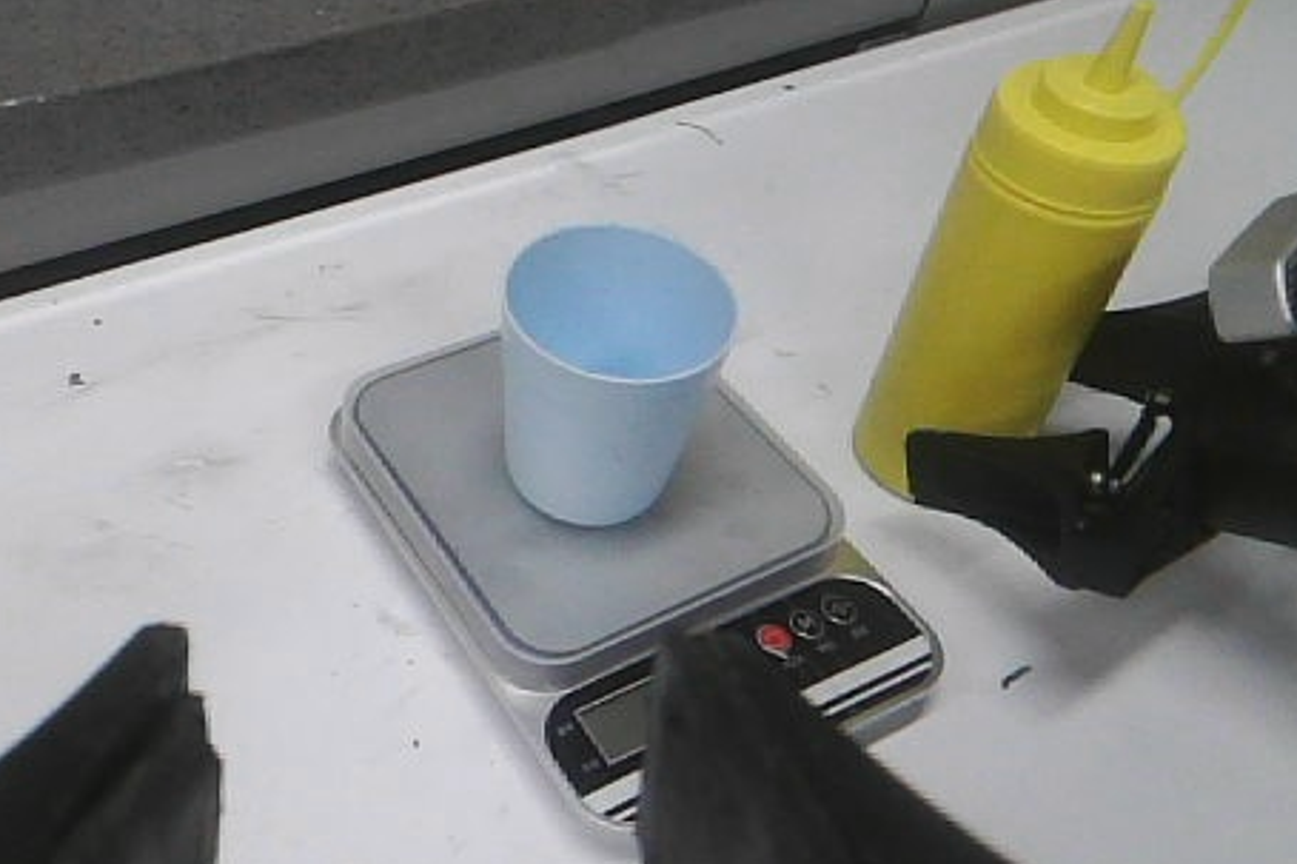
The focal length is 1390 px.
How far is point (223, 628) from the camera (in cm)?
48.4
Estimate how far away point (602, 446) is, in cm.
44.1
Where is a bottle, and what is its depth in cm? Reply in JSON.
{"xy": [1019, 272], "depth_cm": 46.3}
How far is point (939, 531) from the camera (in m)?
0.530
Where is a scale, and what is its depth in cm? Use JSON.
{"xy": [648, 614], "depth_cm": 45.6}
